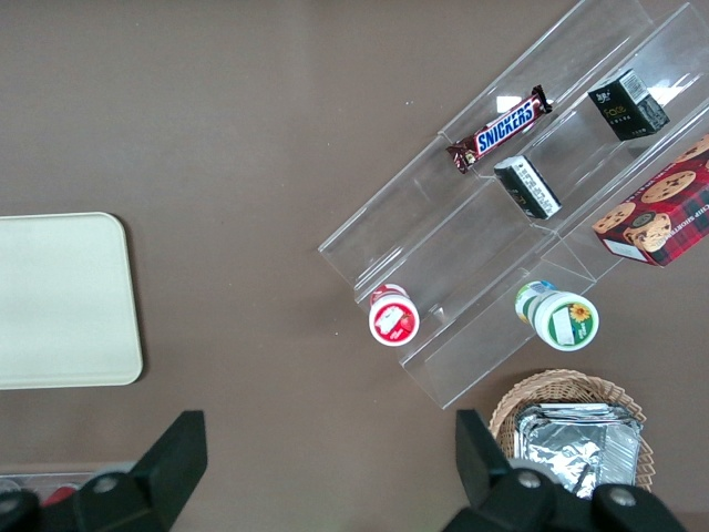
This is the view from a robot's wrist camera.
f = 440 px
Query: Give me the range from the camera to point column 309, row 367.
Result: The camera sees point column 309, row 367 at a depth of 0.656 meters.
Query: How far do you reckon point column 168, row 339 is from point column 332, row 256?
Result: The direct distance between point column 168, row 339 and point column 332, row 256 works out to 0.275 meters.
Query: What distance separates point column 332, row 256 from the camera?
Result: The depth at point column 332, row 256 is 0.628 meters.
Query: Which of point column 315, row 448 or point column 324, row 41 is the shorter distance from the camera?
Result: Looking at point column 315, row 448 and point column 324, row 41, what sits nearer the lens is point column 324, row 41.
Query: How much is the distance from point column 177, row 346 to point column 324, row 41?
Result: The actual distance between point column 177, row 346 and point column 324, row 41 is close to 0.478 meters.
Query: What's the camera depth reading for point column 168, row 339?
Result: Seen from the camera, point column 168, row 339 lies at a depth of 0.654 meters.
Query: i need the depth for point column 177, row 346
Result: Measured from the camera, point column 177, row 346 is 0.655 meters away.
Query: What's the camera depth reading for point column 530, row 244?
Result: The distance from the camera to point column 530, row 244 is 0.617 meters.
